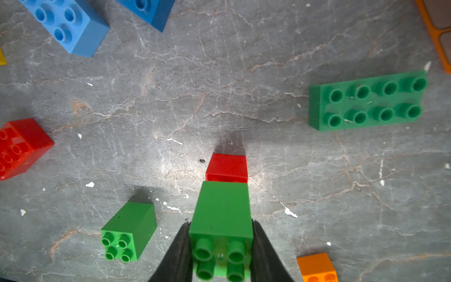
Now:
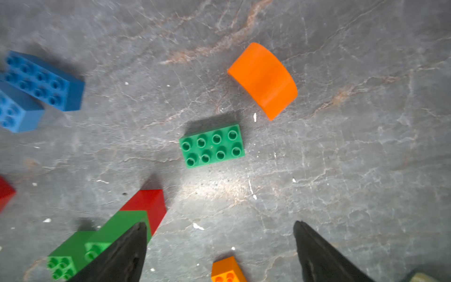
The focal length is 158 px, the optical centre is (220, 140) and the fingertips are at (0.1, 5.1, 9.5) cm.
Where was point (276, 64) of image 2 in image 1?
out of view
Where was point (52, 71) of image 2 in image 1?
out of view
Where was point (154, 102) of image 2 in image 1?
[279, 31]
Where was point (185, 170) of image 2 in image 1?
[295, 137]
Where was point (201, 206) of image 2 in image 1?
[303, 188]
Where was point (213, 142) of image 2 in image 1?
[383, 93]
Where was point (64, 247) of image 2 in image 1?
[120, 219]
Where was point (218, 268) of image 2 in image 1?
[307, 266]
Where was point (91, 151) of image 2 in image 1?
[167, 97]
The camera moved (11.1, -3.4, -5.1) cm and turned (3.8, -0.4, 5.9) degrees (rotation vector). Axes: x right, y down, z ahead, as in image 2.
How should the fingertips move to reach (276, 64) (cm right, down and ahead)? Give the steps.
Same point in image 1: out of view, so can't triangulate
Depth ≈ 12.2 cm
Right of the camera ≈ 4.3 cm
Down from the camera ≈ -5.5 cm
From the fingertips = (right, down, depth) − fingertips = (4.3, -5.5, 12.2) − (0.1, 5.1, 9.5) = (4.2, -10.6, 2.7) cm
Between the fingers? no
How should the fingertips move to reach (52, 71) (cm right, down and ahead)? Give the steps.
Same point in image 1: out of view, so can't triangulate
Depth ≈ 15.9 cm
Right of the camera ≈ -17.0 cm
Down from the camera ≈ -6.5 cm
From the fingertips = (right, down, depth) − fingertips = (-17.0, -6.5, 15.9) − (0.1, 5.1, 9.5) = (-17.1, -11.6, 6.4) cm
Between the fingers? no
